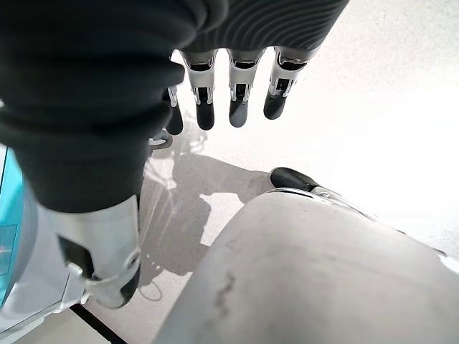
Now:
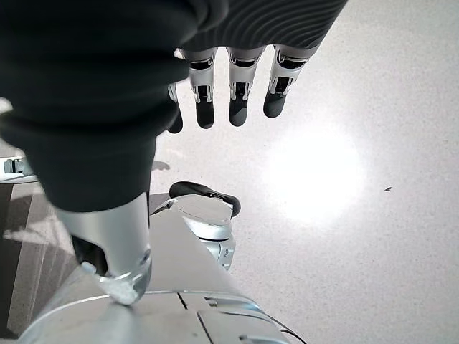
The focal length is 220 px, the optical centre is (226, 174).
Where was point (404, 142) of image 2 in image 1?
out of view
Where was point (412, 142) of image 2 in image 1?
out of view
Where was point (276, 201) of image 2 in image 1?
[384, 208]
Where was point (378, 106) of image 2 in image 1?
out of view
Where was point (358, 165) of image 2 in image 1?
out of view
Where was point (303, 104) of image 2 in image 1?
[452, 103]
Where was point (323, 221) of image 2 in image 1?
[437, 243]
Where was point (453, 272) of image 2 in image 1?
out of view
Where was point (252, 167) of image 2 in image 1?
[363, 165]
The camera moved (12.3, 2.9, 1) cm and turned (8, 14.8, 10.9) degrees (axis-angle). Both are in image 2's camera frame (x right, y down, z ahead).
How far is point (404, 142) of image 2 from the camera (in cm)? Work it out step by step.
In image 1: out of view, so can't triangulate
Estimated depth ≈ 60.6 cm
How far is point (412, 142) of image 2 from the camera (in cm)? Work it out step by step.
In image 1: out of view, so can't triangulate
Estimated depth ≈ 60.4 cm
